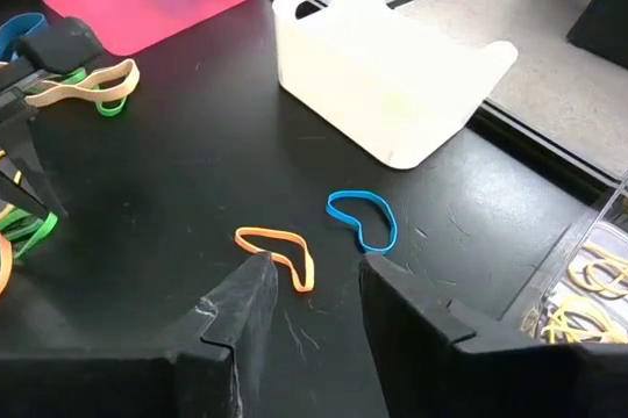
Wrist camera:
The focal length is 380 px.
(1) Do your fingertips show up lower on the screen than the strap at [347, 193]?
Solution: yes
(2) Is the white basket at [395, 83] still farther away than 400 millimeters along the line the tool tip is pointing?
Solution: no
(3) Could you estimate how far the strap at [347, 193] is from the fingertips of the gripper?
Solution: 218 millimeters
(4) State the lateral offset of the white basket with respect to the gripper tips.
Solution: right by 71 millimeters
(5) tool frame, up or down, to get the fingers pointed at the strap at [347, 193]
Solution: down
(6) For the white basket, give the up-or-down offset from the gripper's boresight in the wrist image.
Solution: up by 43 millimeters
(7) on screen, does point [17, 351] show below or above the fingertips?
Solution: below
